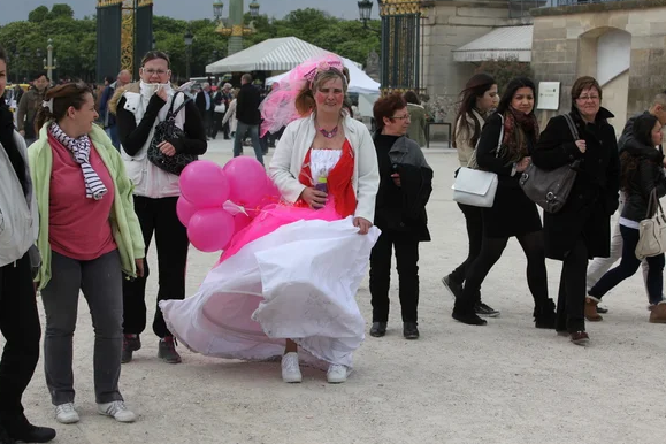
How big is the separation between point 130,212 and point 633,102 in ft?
55.6

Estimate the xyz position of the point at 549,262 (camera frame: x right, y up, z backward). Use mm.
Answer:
(2017, -381, -10088)

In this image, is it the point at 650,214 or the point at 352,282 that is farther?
the point at 650,214

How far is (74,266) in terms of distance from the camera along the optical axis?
16.0 feet

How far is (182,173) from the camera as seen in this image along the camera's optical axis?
5774 millimetres

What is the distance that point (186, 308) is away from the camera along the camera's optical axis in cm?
578

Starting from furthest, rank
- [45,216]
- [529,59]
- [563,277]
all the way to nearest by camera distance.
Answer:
[529,59]
[563,277]
[45,216]

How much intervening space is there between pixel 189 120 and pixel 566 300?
8.86 ft

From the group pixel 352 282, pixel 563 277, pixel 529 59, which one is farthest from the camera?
pixel 529 59

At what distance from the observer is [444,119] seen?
27.1 meters

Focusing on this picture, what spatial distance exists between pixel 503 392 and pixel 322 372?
41.4 inches

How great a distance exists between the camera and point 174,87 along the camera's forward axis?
20.9ft

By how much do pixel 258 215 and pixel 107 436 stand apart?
5.08 ft

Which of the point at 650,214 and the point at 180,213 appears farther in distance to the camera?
the point at 650,214

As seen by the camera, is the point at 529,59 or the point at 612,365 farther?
the point at 529,59

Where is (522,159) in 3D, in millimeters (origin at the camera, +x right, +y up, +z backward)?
(1281, 423, -7299)

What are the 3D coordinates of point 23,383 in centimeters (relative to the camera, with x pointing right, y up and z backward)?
(-132, -69, -461)

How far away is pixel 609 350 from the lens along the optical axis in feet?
22.0

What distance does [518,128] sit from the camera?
7.31 m

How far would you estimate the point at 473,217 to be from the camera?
25.9 feet

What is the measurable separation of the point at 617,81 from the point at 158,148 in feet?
59.0

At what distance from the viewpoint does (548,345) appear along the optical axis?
22.4 feet

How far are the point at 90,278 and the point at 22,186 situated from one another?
2.11 feet
